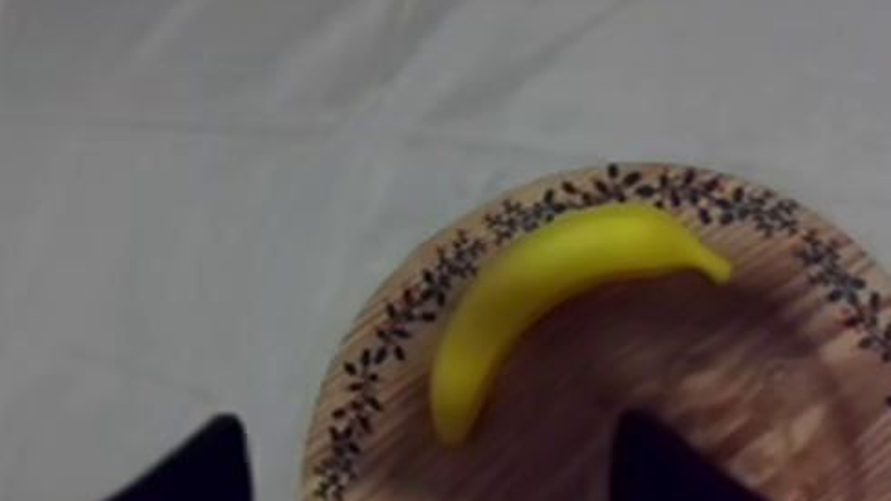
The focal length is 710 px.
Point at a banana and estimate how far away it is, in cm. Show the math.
Position in the image: (610, 242)
Edge pixels: (430, 375), (679, 225)
Span in pixels = √((679 − 430)² + (375 − 225)²) = 291 px
Actual span ≈ 12.6 cm
Depth = focal length × actual span ÷ span in pixels = 710 × 12.6 ÷ 291 = 30.7 cm
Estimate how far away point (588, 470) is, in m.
0.306
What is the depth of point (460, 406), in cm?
31.1
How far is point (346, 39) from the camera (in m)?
0.411
